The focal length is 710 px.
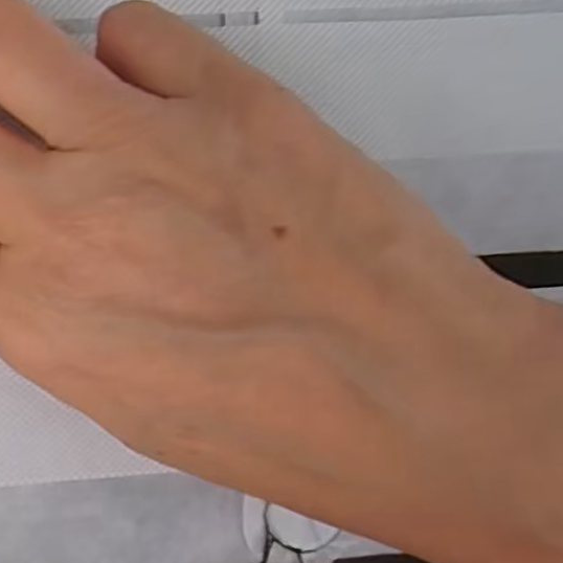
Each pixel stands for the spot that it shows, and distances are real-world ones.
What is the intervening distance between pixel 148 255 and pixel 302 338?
30 millimetres

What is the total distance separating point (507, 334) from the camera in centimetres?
13.1

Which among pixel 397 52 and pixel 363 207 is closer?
pixel 363 207

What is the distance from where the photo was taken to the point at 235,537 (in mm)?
185

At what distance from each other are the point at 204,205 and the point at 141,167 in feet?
0.04

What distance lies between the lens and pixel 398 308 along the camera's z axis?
0.418 feet

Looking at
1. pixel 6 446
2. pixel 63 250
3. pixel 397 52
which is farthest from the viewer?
pixel 397 52

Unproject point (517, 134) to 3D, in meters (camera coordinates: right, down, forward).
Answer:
(0.062, -0.039, 0.207)

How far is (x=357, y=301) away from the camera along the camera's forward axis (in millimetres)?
126

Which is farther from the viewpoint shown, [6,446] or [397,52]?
[397,52]

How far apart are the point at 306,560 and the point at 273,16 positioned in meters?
0.14

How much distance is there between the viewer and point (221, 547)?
0.602ft

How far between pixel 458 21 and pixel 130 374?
0.14 meters

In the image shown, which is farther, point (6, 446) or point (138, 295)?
point (6, 446)

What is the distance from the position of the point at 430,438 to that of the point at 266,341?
33 mm

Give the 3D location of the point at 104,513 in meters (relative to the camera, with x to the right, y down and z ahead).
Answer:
(-0.046, 0.061, 0.176)

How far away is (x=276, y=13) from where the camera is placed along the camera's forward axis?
7.43 inches

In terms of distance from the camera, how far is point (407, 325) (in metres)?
0.13

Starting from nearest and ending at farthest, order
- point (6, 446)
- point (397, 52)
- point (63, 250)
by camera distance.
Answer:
point (63, 250), point (6, 446), point (397, 52)

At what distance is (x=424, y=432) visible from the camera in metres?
0.13

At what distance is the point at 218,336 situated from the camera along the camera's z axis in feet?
0.41

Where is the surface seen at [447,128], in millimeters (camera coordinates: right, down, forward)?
(44, -41, 204)
